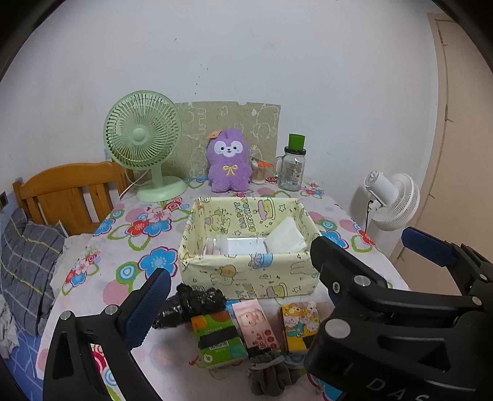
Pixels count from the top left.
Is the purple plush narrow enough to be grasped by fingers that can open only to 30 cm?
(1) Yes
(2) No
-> (1) Yes
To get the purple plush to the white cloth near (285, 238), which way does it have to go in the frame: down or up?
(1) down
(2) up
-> (1) down
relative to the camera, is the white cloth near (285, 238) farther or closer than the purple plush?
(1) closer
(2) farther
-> (1) closer
